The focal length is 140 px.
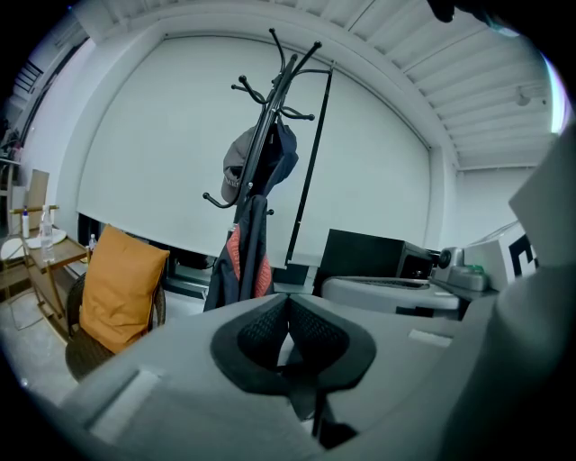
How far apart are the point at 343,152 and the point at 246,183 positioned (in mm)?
815

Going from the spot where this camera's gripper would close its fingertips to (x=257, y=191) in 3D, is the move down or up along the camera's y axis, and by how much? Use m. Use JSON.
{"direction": "up", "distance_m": 0.151}

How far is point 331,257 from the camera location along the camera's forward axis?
1.920 ft

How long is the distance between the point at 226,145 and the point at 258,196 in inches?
25.36

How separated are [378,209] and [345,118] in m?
0.761

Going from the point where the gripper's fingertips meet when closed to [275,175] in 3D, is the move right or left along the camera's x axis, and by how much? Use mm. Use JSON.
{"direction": "left", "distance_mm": 39}

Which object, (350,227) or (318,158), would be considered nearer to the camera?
(318,158)

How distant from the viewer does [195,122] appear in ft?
1.894

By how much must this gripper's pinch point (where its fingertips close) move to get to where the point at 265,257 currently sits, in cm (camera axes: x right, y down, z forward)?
(-5.0, 0.2, 14.1)

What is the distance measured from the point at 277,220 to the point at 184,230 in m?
0.517

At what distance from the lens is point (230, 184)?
393 millimetres

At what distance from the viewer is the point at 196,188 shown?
0.627 m

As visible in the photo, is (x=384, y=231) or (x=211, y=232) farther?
(x=384, y=231)

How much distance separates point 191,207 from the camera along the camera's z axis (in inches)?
24.72

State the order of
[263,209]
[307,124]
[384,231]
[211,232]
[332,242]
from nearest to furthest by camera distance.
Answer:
[263,209] < [332,242] < [211,232] < [307,124] < [384,231]

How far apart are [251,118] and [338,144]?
597mm

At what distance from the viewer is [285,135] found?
336mm

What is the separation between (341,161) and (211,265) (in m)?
1.557

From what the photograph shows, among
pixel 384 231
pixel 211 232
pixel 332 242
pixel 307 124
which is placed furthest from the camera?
pixel 384 231

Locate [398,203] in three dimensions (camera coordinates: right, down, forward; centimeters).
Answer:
(102.3, -23.9, 105.0)

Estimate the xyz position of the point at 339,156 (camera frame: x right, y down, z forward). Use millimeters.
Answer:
(352, -497, 832)

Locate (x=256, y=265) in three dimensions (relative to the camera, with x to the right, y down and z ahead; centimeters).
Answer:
(-5.9, 6.9, 24.8)

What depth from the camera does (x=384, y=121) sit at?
957mm

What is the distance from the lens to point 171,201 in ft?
1.950

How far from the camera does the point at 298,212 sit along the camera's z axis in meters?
0.791

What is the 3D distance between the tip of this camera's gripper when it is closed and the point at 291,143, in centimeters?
37.1

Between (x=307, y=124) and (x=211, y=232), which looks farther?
(x=307, y=124)
